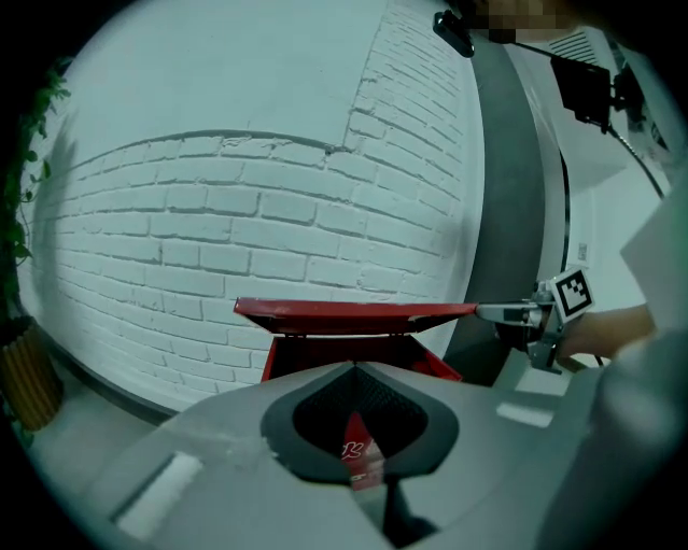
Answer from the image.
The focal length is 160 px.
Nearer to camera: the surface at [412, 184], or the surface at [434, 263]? the surface at [412, 184]
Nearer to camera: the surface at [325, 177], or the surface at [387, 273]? the surface at [325, 177]
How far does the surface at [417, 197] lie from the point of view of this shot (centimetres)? 37.7 centimeters
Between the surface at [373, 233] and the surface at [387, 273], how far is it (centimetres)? 10.8 centimeters
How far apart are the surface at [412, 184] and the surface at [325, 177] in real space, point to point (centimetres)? 22.1 centimeters
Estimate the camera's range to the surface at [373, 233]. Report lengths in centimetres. 37.1 centimeters
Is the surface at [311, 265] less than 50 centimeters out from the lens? yes
